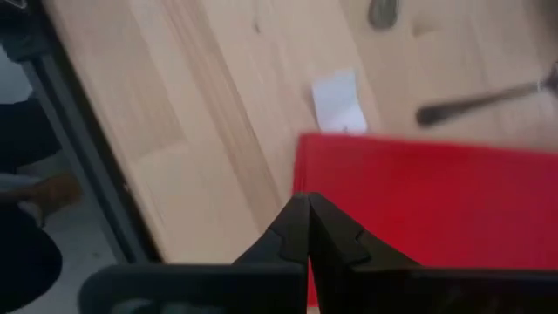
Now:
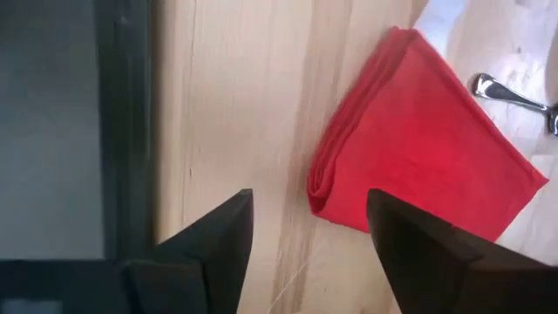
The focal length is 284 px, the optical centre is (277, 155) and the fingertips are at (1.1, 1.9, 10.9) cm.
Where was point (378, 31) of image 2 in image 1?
[289, 137]
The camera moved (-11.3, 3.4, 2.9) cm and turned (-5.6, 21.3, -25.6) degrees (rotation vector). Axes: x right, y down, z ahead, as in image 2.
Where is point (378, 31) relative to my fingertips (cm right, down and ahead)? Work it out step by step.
Same point in image 1: (289, 137)
Lens distortion: small
Without the rotation = (289, 137) rotated by (5.6, -21.3, 25.6) degrees = (197, 91)
Shift in x = 197 - 378 = -181 px
Pixels from centre = 197 - 277 = -80 px
Depth = (focal length * move right - pixels from centre * move ahead) / shift = (284 * (-11.3) - (-80) * 2.9) / (-181) = (-3209.2 - (-232)) / (-181) = -2977.2 / (-181) = 16.4 cm
Right of the camera = (x - centre x) * depth / focal length = (378 - 277) * 16.4 / 284 = 5.8 cm
Down from the camera = (y - centre y) * depth / focal length = (31 - 155) * 16.4 / 284 = -7.2 cm
From the fingertips = (right, down, depth) - fingertips = (5.8, -7.2, 16.4) - (1.1, 1.9, 10.9) = (4.7, -9.1, 5.5) cm
Between the fingers? no
